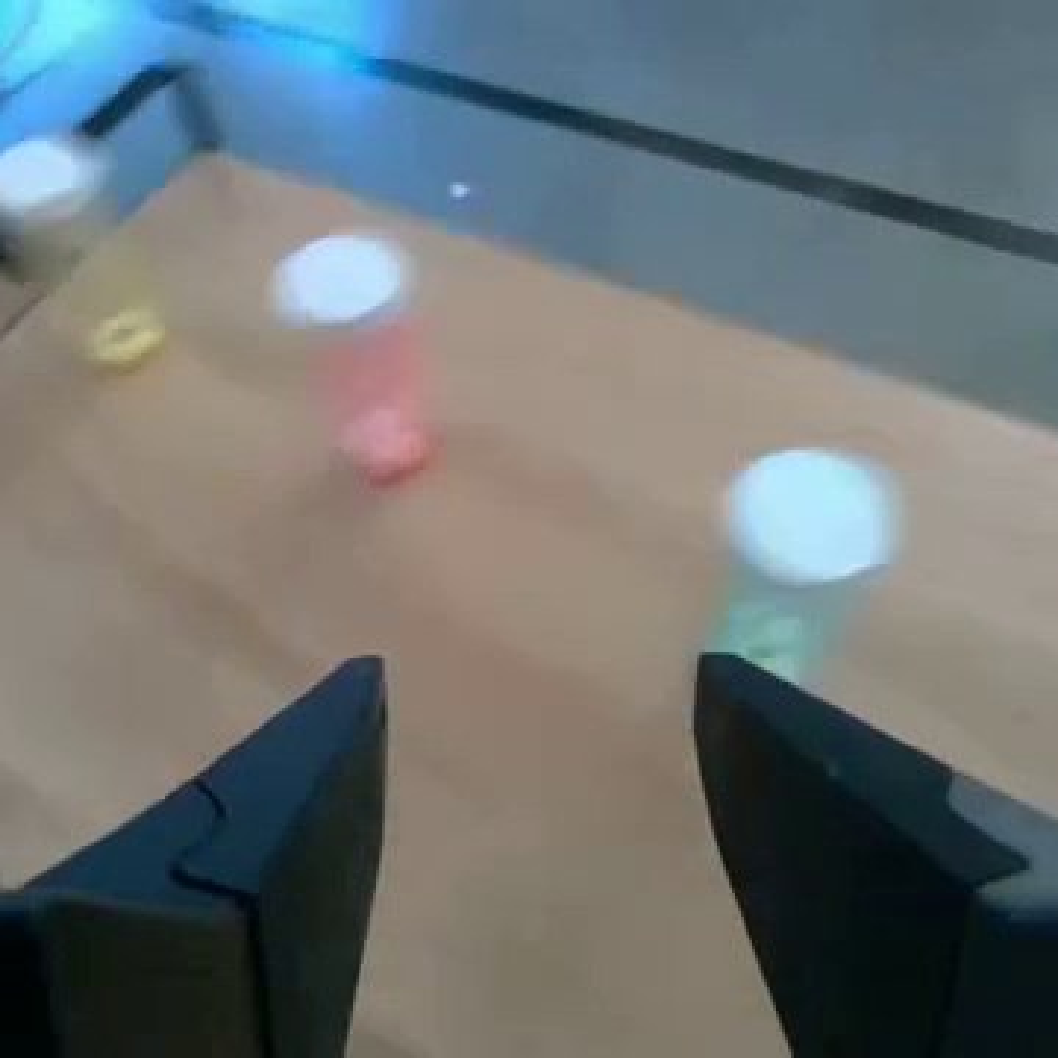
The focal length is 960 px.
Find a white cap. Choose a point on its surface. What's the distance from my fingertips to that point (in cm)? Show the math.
Where the fingertips would meet: at (559, 692), depth ≈ 10.9 cm
White cap: at (809, 501), depth ≈ 16.1 cm
Forward = object depth - fingertip depth = 16.1 - 10.9 = 5.2 cm
Right of the fingertips ≈ 4.7 cm
Down from the fingertips ≈ -2.3 cm
Straight-line distance = √(forward² + right² + down²) = √(5.2² + 4.7² + (-2.3)²) = 7.4 cm
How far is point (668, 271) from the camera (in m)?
1.658
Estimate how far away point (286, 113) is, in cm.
200.7
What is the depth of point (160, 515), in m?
0.249
